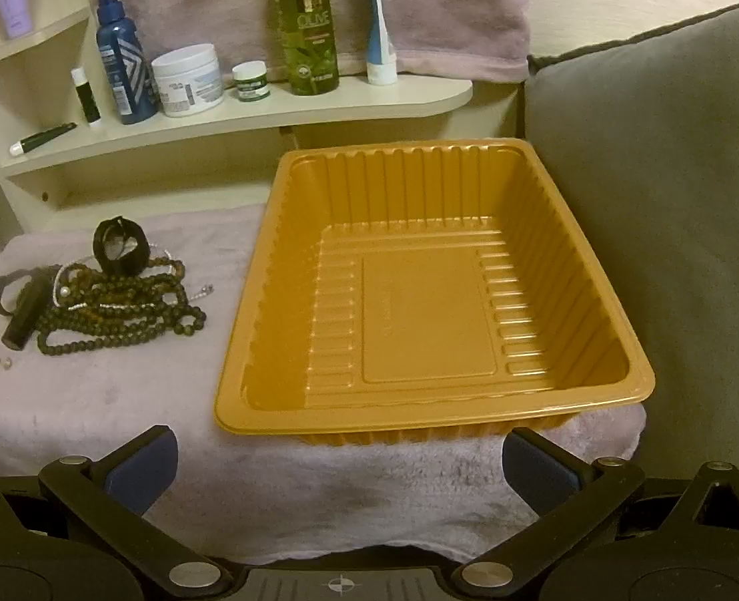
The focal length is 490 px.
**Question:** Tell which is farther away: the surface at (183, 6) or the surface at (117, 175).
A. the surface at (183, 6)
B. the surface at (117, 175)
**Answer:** B.

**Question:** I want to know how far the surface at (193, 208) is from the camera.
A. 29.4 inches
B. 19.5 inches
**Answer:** B.

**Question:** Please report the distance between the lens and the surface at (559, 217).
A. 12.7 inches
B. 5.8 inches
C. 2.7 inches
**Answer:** A.

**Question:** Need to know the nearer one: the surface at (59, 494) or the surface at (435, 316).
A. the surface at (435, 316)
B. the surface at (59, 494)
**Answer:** B.

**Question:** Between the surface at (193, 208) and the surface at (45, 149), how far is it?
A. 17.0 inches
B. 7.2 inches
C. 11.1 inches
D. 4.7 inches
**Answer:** B.

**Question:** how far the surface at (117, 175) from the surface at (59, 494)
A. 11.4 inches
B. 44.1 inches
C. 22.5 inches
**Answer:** C.

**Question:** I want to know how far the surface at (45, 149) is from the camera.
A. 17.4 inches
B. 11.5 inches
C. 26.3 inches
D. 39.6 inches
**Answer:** A.

